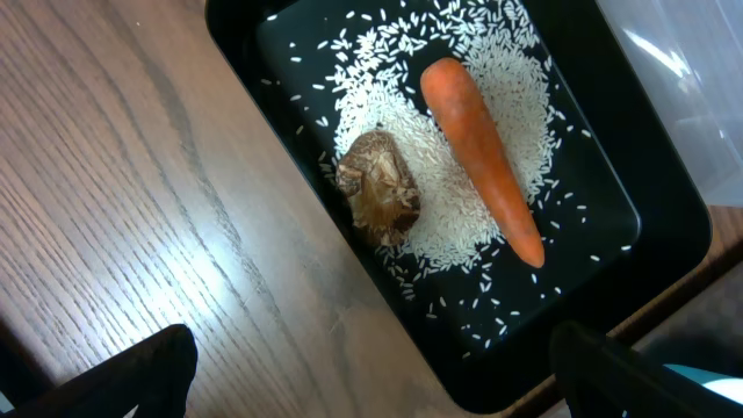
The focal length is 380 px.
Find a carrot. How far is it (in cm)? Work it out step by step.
Location: (453, 96)
Edges: (435, 63), (538, 267)
Size in pixels = sqrt((538 - 435)^2 + (267 - 63)^2) = 229 px
Real size ≈ 13.6 cm
Depth = focal length * real size / size in pixels = 380 * 13.6 / 229 = 22.6 cm
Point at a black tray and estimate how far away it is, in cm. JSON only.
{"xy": [635, 191], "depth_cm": 25.0}
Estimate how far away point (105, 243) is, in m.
0.22
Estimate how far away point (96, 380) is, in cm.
6.5
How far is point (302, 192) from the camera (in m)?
0.23
